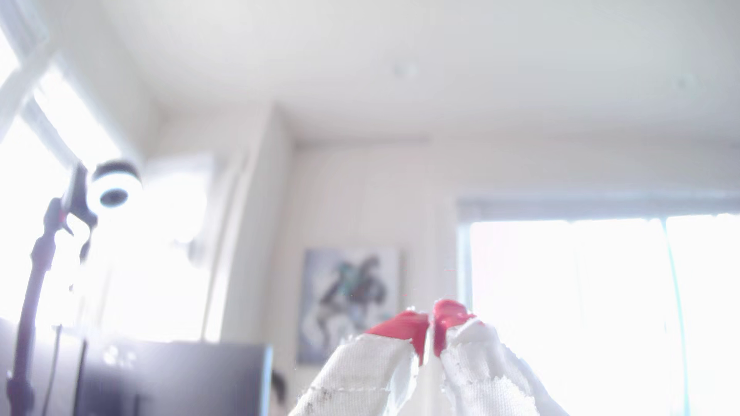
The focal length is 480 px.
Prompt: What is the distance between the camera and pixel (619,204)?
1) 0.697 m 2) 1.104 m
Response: 2

